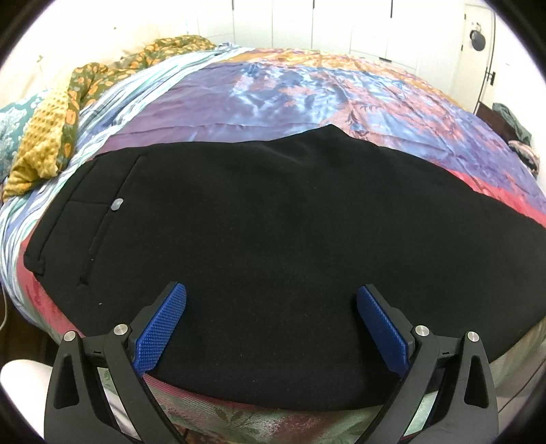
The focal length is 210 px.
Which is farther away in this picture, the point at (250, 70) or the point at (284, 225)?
I'd go with the point at (250, 70).
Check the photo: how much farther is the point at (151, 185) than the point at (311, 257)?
Around 25 millimeters deeper.
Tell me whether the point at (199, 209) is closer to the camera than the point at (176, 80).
yep
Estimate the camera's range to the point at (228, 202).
Roughly 141 millimeters.
